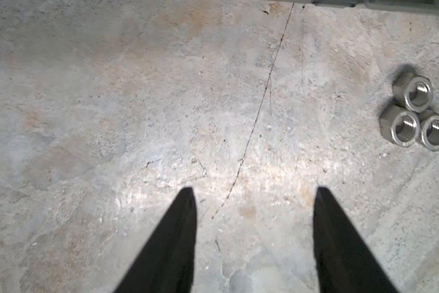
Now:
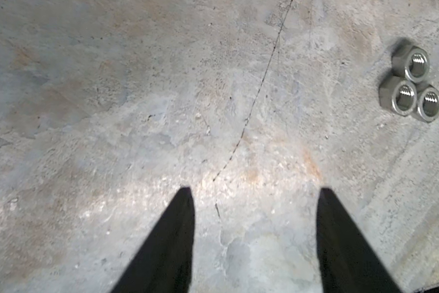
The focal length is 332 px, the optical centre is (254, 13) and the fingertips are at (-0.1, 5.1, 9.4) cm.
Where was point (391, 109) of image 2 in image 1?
[392, 140]
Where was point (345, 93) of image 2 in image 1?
[343, 126]
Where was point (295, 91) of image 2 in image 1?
[289, 129]
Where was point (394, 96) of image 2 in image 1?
[393, 128]
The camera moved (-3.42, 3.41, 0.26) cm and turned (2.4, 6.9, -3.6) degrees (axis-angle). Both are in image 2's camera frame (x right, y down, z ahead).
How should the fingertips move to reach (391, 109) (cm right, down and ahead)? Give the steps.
Match in image 1: (392, 140)
Lens distortion: small
Corrected for the turn = (392, 140) rotated by (-2.4, -6.9, 3.6) degrees = (341, 158)
Shift in x = 341 - 391 = -50 px
Pixels from centre = 341 - 254 = 87 px
Depth = (focal length · move right - pixels from centre · move ahead) / shift = (332 · (-3.42) - 87 · 0.26) / (-50) = (-1135.44 - 22.62) / (-50) = -1158.06 / (-50) = 23.2 cm
Right of the camera ≈ 9.5 cm
Down from the camera ≈ 6.3 cm
Offset = (right, down, depth) - fingertips = (9.5, 6.3, 23.2) - (-0.1, 5.1, 9.4) = (9.6, 1.2, 13.8) cm
Between the fingers? no
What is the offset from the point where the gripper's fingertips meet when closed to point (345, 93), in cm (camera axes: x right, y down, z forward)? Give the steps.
Match in image 1: (343, 126)
Lens distortion: small
Corrected for the turn = (343, 126) rotated by (-2.4, -6.9, 3.6) degrees = (295, 143)
Shift in x = 295 - 345 = -50 px
Pixels from centre = 295 - 254 = 41 px
Depth = (focal length · move right - pixels from centre · move ahead) / shift = (332 · (-3.42) - 41 · 0.26) / (-50) = (-1135.44 - 10.66) / (-50) = -1146.1 / (-50) = 22.9 cm
Right of the camera ≈ 6.3 cm
Down from the camera ≈ 5.2 cm
Offset = (right, down, depth) - fingertips = (6.3, 5.2, 22.9) - (-0.1, 5.1, 9.4) = (6.4, 0.1, 13.5) cm
Between the fingers? no
